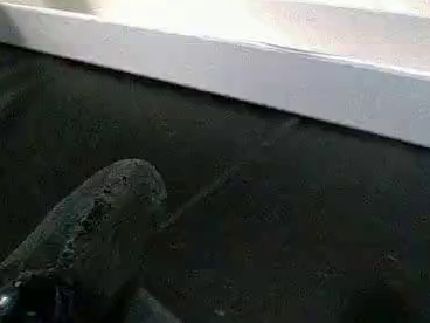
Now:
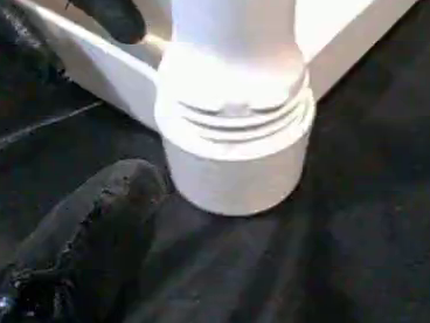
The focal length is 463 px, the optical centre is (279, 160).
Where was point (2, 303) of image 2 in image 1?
on the gripper
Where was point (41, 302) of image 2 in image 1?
on the gripper
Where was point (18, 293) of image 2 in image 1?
on the gripper
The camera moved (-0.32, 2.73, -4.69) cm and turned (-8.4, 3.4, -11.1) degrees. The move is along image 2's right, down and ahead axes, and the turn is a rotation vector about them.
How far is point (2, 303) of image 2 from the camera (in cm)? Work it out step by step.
Same point in image 1: it moves with the camera, so can't triangulate
Estimated depth ≈ 6.0 cm
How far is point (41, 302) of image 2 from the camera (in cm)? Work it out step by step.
Same point in image 1: it moves with the camera, so can't triangulate
Estimated depth ≈ 6.4 cm
